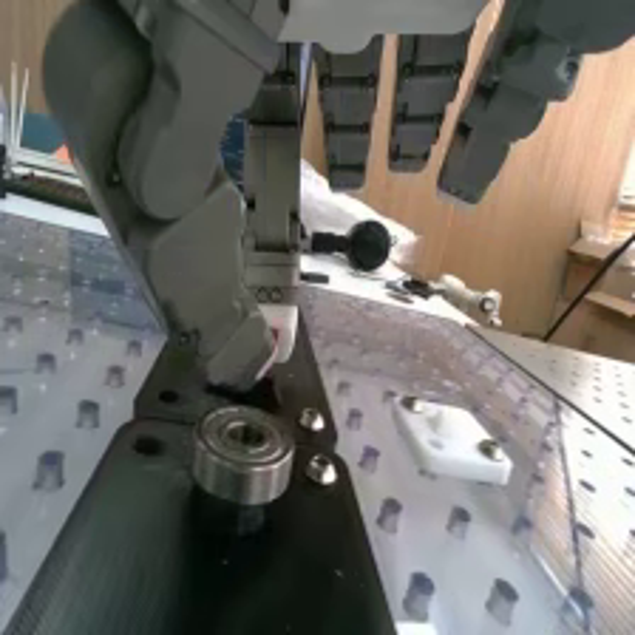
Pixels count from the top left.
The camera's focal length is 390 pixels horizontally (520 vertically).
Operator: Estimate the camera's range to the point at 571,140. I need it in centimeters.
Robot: about 279.0 centimeters
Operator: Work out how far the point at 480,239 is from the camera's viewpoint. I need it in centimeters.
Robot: about 279.1 centimeters
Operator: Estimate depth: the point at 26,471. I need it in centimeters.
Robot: about 10.1 centimeters
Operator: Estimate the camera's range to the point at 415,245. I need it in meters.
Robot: about 1.184 meters
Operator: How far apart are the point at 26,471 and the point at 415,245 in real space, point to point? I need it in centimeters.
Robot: about 115.9 centimeters
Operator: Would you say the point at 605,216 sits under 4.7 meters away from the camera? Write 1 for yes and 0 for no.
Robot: 1
